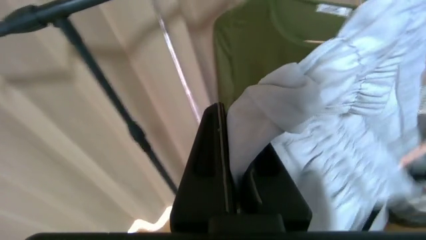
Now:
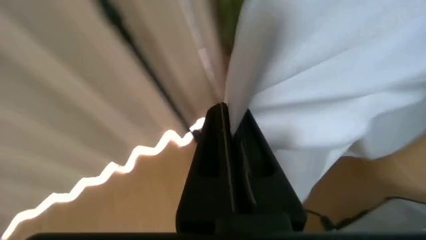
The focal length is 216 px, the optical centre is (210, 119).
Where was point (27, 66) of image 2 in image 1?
[58, 152]
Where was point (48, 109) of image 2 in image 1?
[66, 185]
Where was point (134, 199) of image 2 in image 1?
out of view
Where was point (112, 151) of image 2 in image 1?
[114, 221]
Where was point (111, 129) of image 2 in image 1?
[117, 204]
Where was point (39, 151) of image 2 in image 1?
[46, 221]
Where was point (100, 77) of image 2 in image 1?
[116, 160]
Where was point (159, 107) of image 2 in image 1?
[164, 186]
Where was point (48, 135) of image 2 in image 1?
[59, 208]
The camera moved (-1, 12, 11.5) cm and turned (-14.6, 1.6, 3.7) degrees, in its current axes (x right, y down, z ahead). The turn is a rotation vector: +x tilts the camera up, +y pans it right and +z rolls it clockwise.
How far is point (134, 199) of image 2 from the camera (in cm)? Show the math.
Match in image 1: out of view, so can't triangulate
Estimated depth ≈ 106.3 cm
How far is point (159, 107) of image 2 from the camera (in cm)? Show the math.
Match in image 1: (164, 186)
Lens distortion: small
With the camera's turn undone = (164, 186) rotated by (14.6, -1.6, -3.7) degrees = (162, 132)
Parallax in y = 132 - 107 = 25 px
Pixels from centre = 132 - 119 = 13 px
Depth = (focal length * move down - pixels from centre * move ahead) / parallax = (216 * 12 - 13 * 11.5) / 25 = (2592 - 149.5) / 25 = 2442.5 / 25 = 97.7 cm
